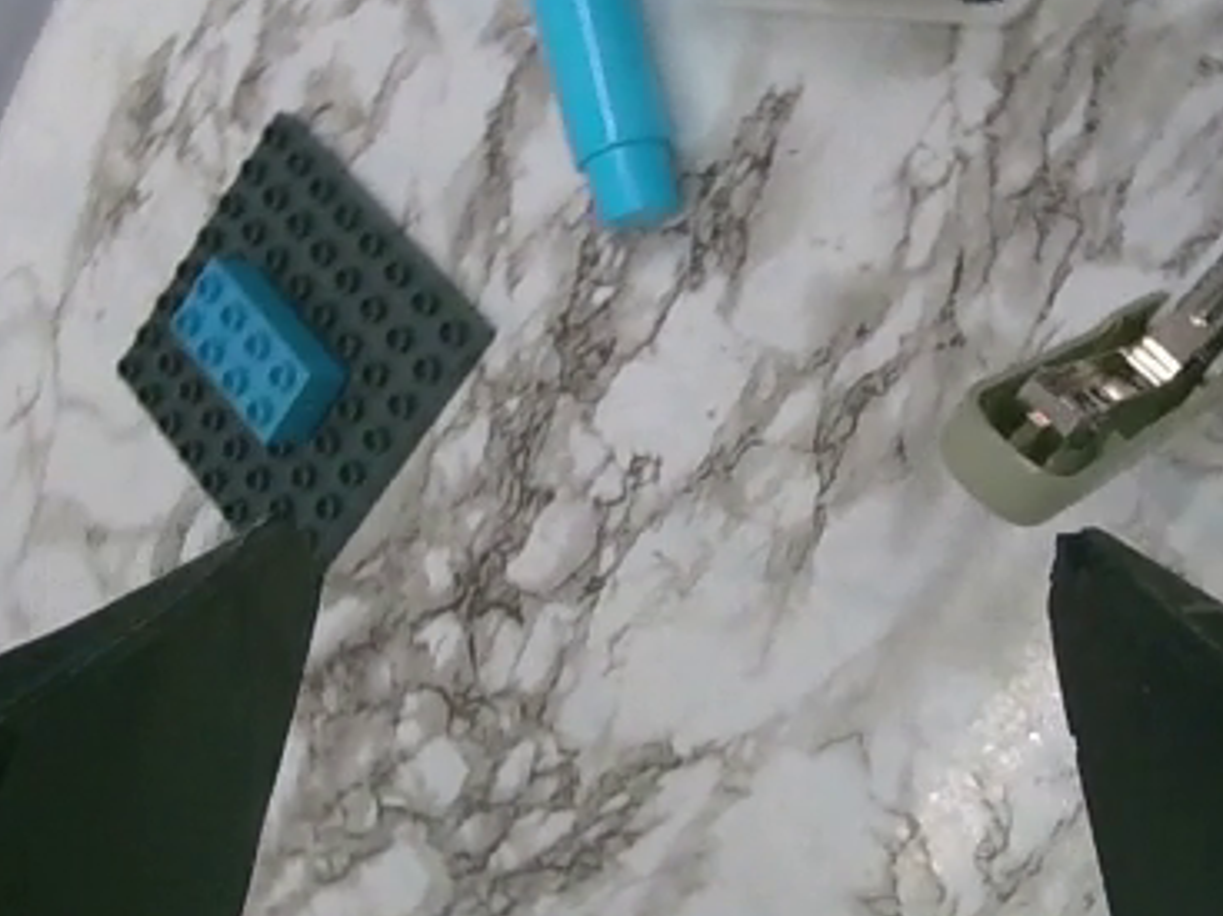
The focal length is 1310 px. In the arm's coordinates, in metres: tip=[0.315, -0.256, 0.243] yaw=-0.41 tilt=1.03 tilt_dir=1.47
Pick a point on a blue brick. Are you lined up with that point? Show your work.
Blue brick: at (238, 324)
Going straight down, the gripper lands at: (1087, 524)
Offset right in the image ≈ -0.281 m
Offset up in the image ≈ 0.068 m
Image right, in the arm's axes = (cos(yaw), sin(yaw)) = (cos(-0.41), sin(-0.41)) = (0.917, -0.399)
Image up, in the arm's axes = (-sin(yaw), cos(yaw)) = (0.399, 0.917)
Move = offset right * image right + offset up * image up = -0.281 * (0.917, -0.399) + 0.068 * (0.399, 0.917) = (-0.231, 0.174) m
Goal = tip + move = (0.315, -0.256) + (-0.231, 0.174) = (0.084, -0.082) m
Length of the move = sqrt((-0.231)^2 + 0.174^2) = 0.289 m
Lined up (within 0.02 m)? 0.289 >= 0.02, so no
